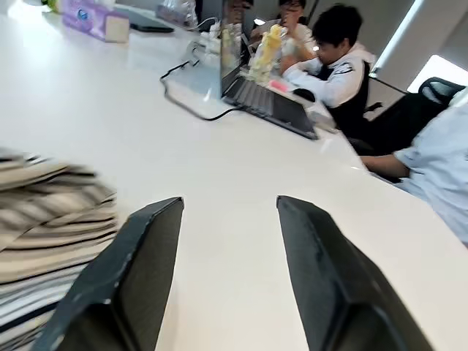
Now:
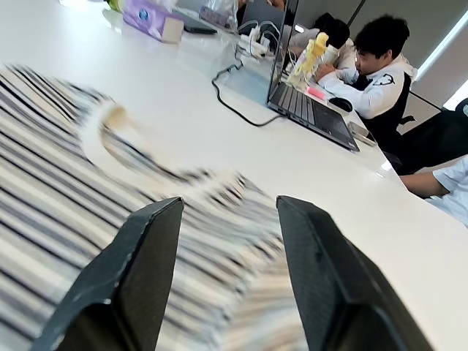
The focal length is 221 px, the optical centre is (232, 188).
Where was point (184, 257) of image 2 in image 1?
hidden
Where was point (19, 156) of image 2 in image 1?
out of view
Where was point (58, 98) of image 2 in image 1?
out of view
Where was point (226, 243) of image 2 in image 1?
hidden
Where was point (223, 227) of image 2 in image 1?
hidden
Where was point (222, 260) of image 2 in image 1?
hidden
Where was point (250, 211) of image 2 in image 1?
hidden
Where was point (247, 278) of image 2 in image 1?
hidden
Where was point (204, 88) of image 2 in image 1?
[149, 86]
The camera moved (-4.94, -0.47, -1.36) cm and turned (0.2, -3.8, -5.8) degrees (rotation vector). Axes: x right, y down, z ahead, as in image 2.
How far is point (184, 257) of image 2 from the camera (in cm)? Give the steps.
Same point in image 1: hidden, so can't triangulate
Estimated depth ≈ 15.3 cm
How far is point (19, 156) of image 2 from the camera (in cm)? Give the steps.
Same point in image 1: out of view, so can't triangulate
Estimated depth ≈ 15.7 cm
